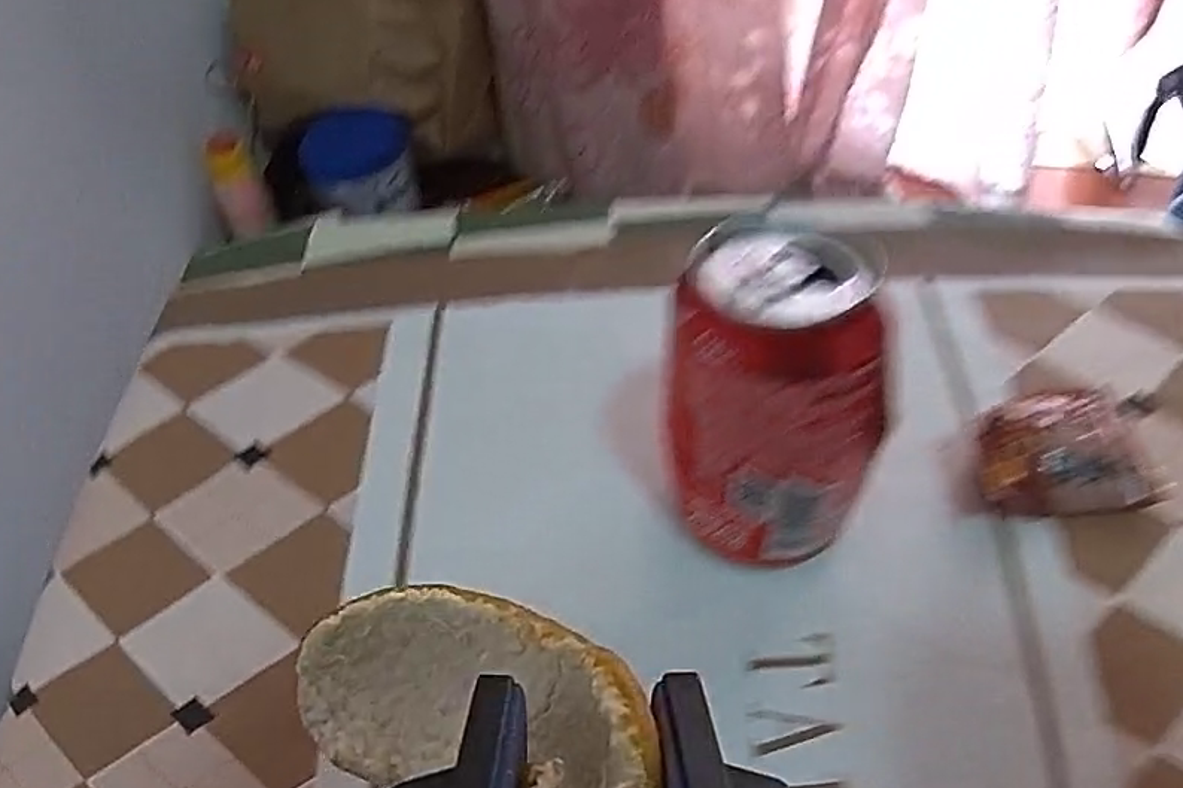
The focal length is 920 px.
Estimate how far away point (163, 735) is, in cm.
31.2
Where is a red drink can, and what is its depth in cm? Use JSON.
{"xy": [778, 399], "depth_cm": 27.4}
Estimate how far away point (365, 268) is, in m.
0.462
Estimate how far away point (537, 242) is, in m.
0.457
